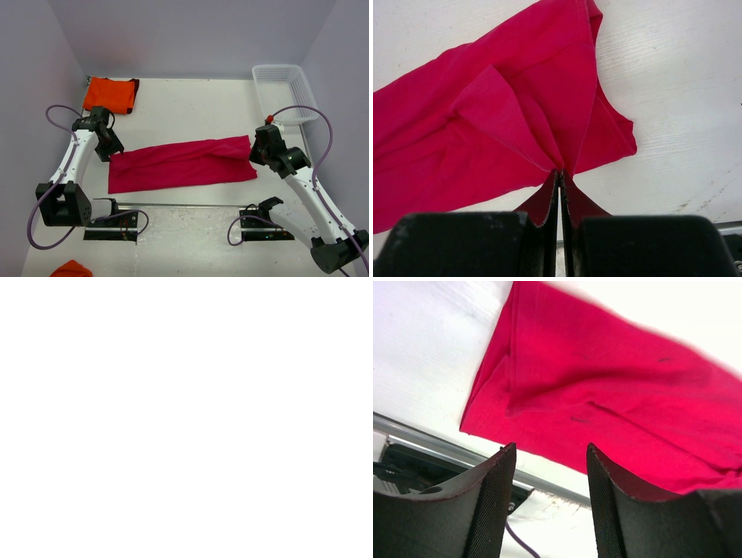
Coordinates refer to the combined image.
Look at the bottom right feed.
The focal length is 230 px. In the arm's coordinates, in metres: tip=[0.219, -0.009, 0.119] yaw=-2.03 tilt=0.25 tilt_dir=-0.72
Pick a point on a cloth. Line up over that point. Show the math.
Cloth: at (603, 385)
Spot straight below the gripper: (545, 390)
Error right in the image ≈ 0.059 m
Error up in the image ≈ 0.004 m
Image right, in the arm's axes = (cos(yaw), sin(yaw)) = (cos(-2.03), sin(-2.03)) = (-0.443, -0.896)
Image up, in the arm's axes = (-sin(yaw), cos(yaw)) = (0.896, -0.443)
Move = error right × image right + error up × image up = 0.059 × (-0.443, -0.896) + 0.004 × (0.896, -0.443) = (-0.023, -0.055) m
Target = tip + move = (0.219, -0.009) + (-0.023, -0.055) = (0.196, -0.064) m
Distance to move = √((-0.023)² + (-0.055)²) = 0.060 m
Lined up before the move (within 0.02 m)? 0.060 ≥ 0.02, so no
